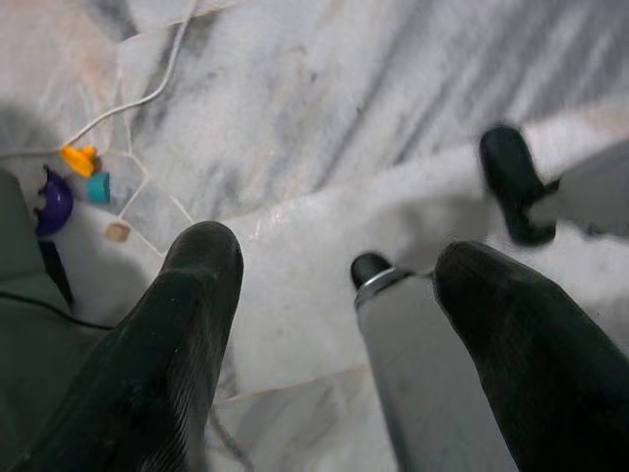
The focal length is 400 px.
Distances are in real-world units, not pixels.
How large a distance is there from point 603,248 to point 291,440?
0.583 meters

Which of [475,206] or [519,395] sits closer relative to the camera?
[519,395]

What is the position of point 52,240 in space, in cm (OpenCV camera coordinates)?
(-43.8, 0.3, 65.3)

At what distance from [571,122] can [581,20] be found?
0.485ft

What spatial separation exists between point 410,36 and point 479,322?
0.617m

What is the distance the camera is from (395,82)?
0.607m

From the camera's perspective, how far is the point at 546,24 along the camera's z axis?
58.6 centimetres

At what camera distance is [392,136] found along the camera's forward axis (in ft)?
2.018

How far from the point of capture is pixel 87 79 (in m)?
0.634

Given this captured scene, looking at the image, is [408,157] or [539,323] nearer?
[539,323]

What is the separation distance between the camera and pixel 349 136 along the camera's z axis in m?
0.620

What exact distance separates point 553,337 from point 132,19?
744mm

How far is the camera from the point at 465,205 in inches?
24.29

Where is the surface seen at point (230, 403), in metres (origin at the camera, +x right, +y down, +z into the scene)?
(-0.146, 0.275, 0.664)

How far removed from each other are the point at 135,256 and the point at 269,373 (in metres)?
0.294

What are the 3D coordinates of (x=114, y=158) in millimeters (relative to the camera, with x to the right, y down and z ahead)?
(-330, -129, 642)

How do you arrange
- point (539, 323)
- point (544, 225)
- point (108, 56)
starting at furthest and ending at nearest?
point (108, 56) → point (544, 225) → point (539, 323)

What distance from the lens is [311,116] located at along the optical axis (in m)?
0.621

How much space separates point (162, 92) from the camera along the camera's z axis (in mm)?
630

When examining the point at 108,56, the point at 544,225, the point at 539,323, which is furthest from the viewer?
the point at 108,56

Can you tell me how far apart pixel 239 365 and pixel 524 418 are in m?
0.638

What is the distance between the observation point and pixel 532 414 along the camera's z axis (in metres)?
0.066

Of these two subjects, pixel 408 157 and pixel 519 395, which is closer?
pixel 519 395
